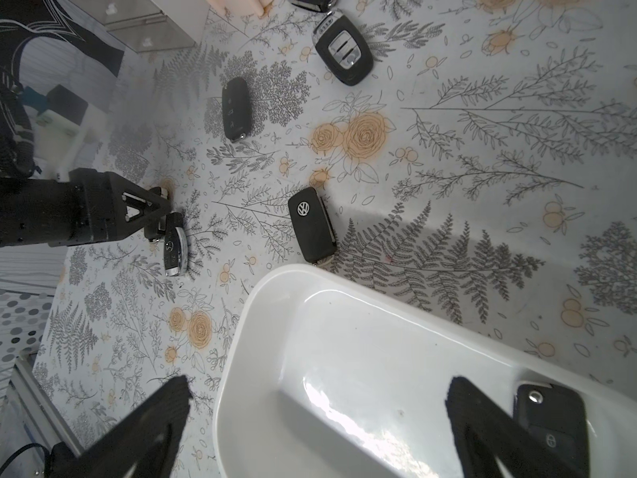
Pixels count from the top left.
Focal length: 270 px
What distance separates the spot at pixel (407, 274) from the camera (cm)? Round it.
22
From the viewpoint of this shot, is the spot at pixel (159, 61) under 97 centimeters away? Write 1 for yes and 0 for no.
1
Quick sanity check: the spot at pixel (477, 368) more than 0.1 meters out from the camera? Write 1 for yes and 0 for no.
1
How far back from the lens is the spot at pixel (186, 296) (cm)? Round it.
33
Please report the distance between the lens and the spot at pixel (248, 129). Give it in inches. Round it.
12
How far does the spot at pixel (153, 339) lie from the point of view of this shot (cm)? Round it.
34
